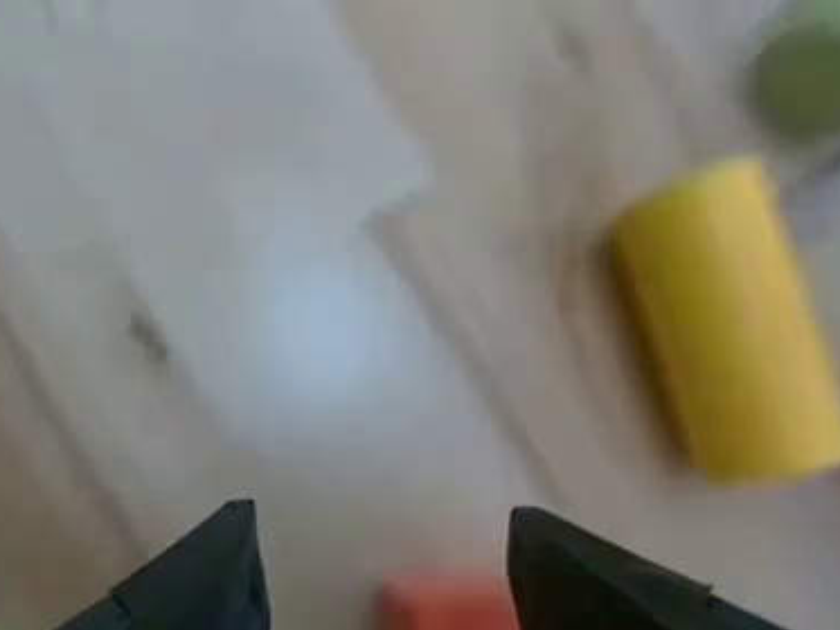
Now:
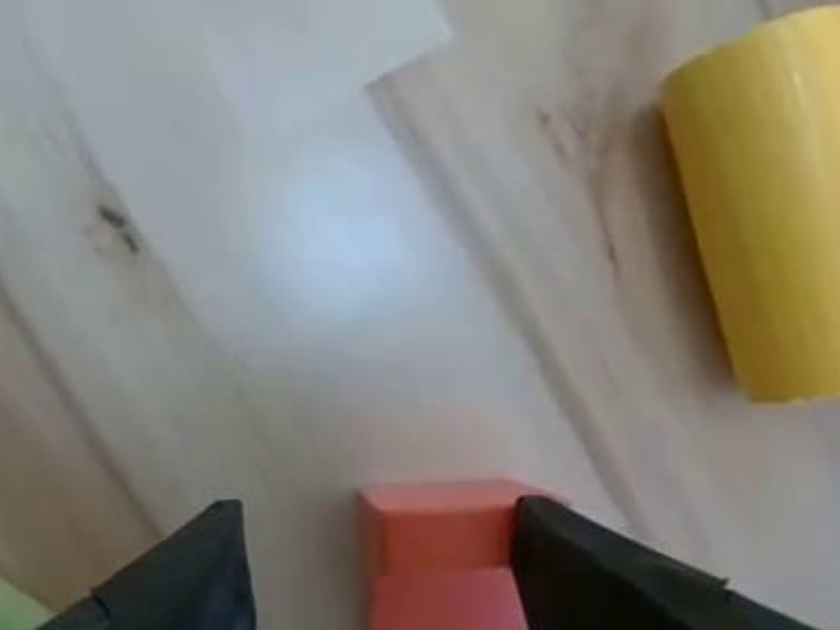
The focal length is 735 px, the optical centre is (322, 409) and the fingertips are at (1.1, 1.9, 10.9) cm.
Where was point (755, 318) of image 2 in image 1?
[704, 411]
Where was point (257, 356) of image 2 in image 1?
[274, 452]
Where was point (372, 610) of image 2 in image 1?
out of view
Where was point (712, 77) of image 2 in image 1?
[657, 215]
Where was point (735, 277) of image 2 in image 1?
[684, 378]
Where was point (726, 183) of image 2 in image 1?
[671, 301]
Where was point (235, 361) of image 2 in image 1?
[253, 454]
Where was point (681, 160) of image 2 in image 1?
[636, 284]
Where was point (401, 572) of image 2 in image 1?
out of view
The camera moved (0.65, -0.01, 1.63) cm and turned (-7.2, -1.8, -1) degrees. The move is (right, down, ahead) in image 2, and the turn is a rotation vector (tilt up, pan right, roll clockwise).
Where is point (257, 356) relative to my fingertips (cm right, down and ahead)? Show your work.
Same point in image 1: (274, 452)
Lens distortion: small
With the camera's turn undone = (274, 452) rotated by (7.2, 1.8, 1) degrees = (297, 359)
Disparity in x = 297 − 257 = 40 px
Pixels from centre = 297 − 322 = -25 px
Depth = (focal length × move right − pixels from centre × move ahead) ÷ disparity = (735 × 0.65 − (-25) × 1.63) ÷ 40 = (477.75 − (-40.75)) ÷ 40 = 518.5 ÷ 40 = 13.0 cm
Right of the camera = (x − centre x) × depth ÷ focal length = (257 − 322) × 13.0 ÷ 735 = -1.1 cm
Down from the camera = (y − centre y) × depth ÷ focal length = (356 − 409) × 13.0 ÷ 735 = -0.9 cm
From the fingertips = (right, down, depth) − fingertips = (-1.1, -0.9, 13.0) − (1.1, 1.9, 10.9) = (-2.2, -2.8, 2.1) cm
Between the fingers? no
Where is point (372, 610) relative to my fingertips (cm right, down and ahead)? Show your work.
Same point in image 1: out of view, so can't triangulate
Estimated depth ≈ 11.6 cm
Right of the camera = (x − centre x) × depth ÷ focal length = (372 − 322) × 11.6 ÷ 735 = 0.8 cm
Down from the camera = (y − centre y) × depth ÷ focal length = (610 − 409) × 11.6 ÷ 735 = 3.2 cm
From the fingertips = (right, down, depth) − fingertips = (0.8, 3.2, 11.6) − (1.1, 1.9, 10.9) = (-0.3, 1.3, 0.7) cm
Between the fingers? maybe
